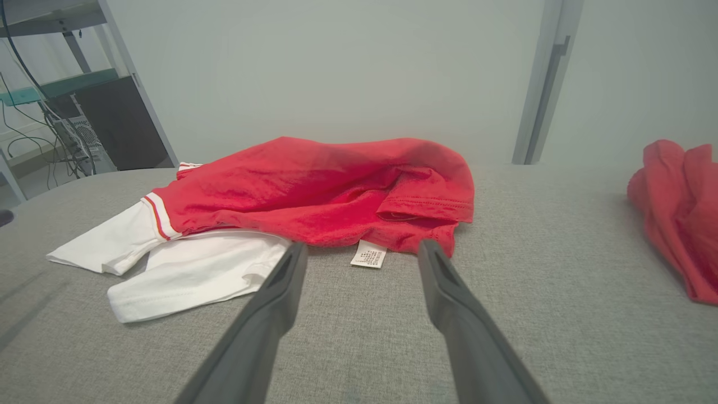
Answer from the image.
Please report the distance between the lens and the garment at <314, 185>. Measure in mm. 274 mm
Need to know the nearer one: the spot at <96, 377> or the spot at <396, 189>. the spot at <96, 377>
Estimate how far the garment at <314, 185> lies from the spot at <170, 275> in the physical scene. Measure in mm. 142 mm
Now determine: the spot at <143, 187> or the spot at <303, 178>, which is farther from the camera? the spot at <143, 187>
